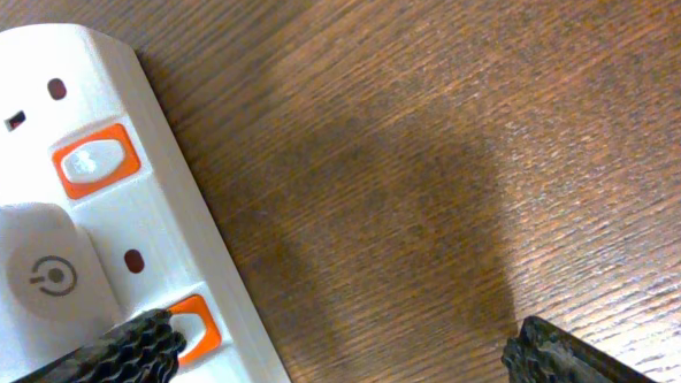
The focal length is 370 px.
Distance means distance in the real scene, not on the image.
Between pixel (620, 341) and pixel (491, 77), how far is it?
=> 7.8 cm
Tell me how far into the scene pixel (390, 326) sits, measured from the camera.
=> 11.1 cm
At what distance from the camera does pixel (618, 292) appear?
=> 9.5 cm
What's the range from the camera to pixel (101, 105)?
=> 11.2 cm
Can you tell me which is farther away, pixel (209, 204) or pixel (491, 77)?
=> pixel (209, 204)
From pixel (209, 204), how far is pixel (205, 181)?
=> 0.8 cm
